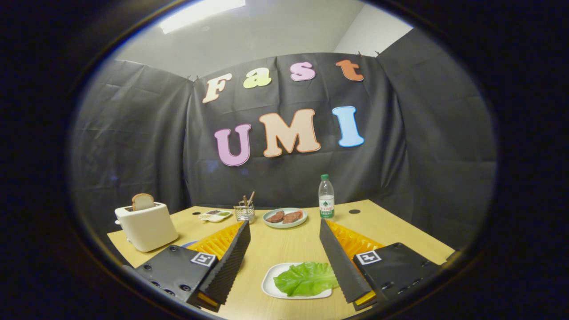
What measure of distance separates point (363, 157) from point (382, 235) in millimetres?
606

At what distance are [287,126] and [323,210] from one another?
2.183 feet

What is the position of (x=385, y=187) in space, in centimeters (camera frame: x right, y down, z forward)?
(65.0, 16.8, 81.5)

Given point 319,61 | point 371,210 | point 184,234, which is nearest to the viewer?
point 184,234

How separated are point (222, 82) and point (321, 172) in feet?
4.173

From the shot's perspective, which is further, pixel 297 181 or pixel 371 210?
pixel 297 181

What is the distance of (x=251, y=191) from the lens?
100.1 cm

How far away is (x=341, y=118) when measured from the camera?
0.898 meters

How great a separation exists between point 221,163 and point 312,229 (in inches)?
33.68

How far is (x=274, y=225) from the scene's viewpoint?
566 mm

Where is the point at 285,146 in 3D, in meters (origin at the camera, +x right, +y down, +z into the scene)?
(-0.021, -0.142, 0.959)

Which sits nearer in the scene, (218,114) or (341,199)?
(341,199)

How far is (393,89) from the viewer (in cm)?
77.8

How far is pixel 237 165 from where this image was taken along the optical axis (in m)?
1.020

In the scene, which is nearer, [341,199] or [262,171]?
[341,199]

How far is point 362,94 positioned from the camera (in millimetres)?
867

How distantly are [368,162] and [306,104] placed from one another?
24.12 inches

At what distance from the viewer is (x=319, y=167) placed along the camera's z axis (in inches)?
36.54

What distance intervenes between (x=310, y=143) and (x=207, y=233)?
2.722ft

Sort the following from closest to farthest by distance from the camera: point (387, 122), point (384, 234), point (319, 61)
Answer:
point (384, 234) < point (387, 122) < point (319, 61)

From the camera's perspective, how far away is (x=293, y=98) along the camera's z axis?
953 millimetres

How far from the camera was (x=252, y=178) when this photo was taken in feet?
3.283

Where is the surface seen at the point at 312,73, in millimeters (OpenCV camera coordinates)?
(187, -847, 929)
